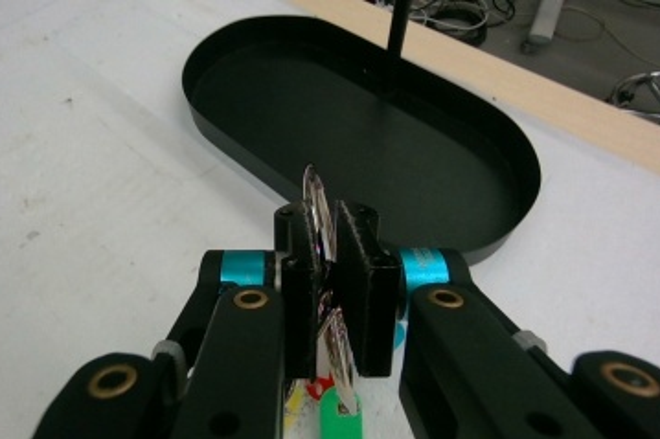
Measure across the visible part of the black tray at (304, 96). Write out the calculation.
Actual size: about 29.8 cm
Opposite edges: (193, 53), (522, 217)
Size in pixels = sqrt((522 - 193)^2 + (217 - 53)^2) = 368 px
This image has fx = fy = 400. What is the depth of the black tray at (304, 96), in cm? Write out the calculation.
Depth = focal length * actual size / size in pixels = 400 * 29.8 / 368 = 32.4 cm
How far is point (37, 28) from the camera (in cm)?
43.6
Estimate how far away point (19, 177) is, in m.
0.322
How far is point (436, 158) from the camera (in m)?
0.310
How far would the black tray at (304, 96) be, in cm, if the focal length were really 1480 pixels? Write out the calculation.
Depth = focal length * actual size / size in pixels = 1480 * 29.8 / 368 = 119.8 cm
